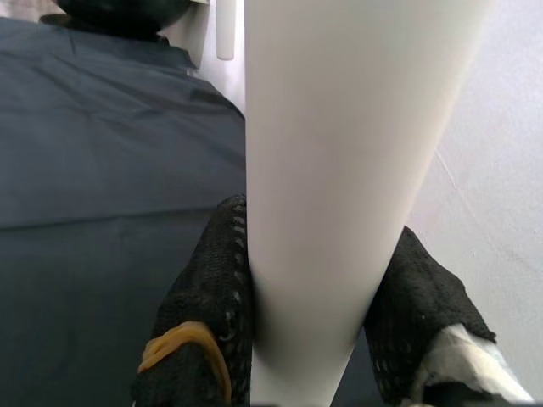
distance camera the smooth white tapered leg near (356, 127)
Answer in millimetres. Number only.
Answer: 51
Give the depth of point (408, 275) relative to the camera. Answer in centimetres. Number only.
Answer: 6.3
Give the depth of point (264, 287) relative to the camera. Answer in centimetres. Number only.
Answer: 6.8
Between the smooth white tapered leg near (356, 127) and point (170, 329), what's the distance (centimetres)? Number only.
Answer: 4.4
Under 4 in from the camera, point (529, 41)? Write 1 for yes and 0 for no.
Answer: 0
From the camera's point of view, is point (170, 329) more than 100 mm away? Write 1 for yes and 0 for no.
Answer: 0
